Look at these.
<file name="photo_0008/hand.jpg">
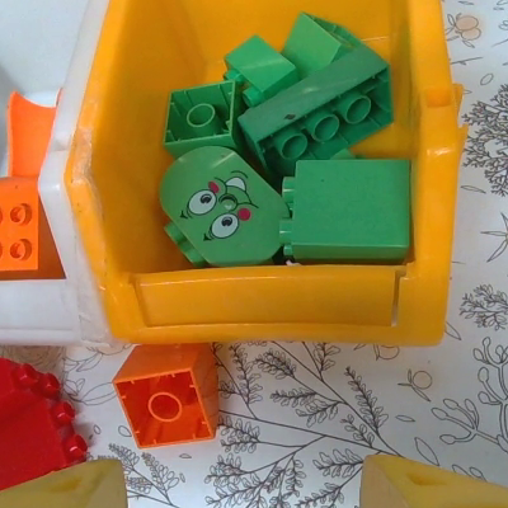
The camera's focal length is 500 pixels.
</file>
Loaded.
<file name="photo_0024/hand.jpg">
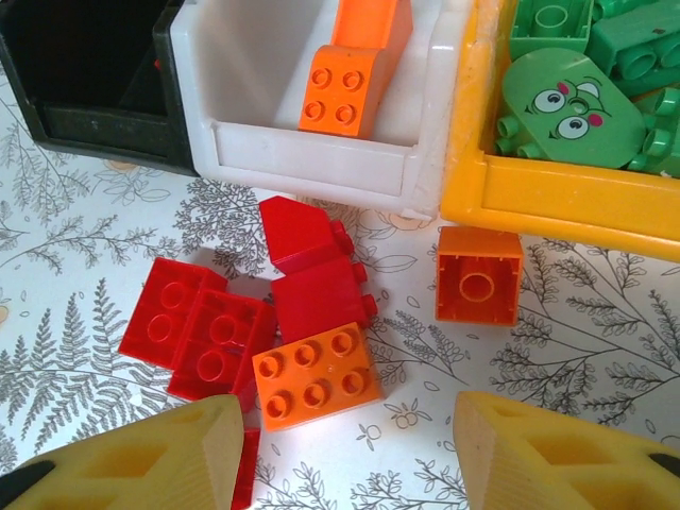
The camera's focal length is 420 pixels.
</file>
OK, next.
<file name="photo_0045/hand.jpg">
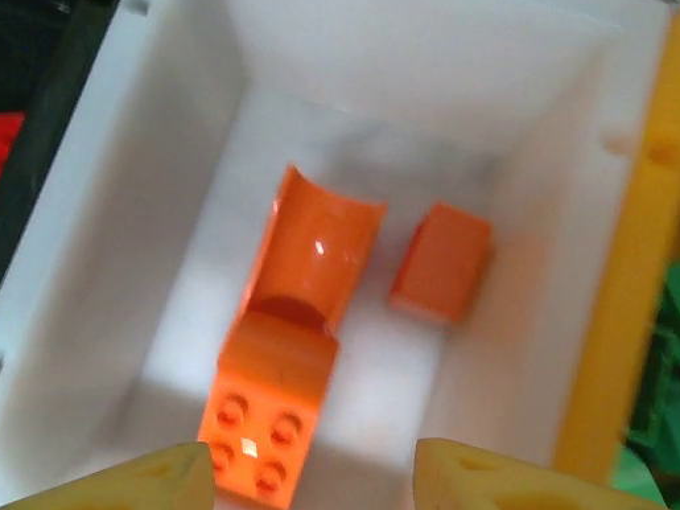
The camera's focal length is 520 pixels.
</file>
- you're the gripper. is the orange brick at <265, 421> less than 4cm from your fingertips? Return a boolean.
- False
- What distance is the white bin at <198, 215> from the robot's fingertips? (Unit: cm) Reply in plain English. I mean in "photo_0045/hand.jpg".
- Close to 12cm.
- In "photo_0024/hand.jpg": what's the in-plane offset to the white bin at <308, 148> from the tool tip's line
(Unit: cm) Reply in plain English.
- Move 2cm to the left and 4cm up.
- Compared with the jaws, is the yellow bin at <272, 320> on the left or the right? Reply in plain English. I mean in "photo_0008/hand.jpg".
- Right, judging by the image.
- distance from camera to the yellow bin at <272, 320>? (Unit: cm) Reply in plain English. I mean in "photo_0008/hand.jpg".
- Depth: 17cm.
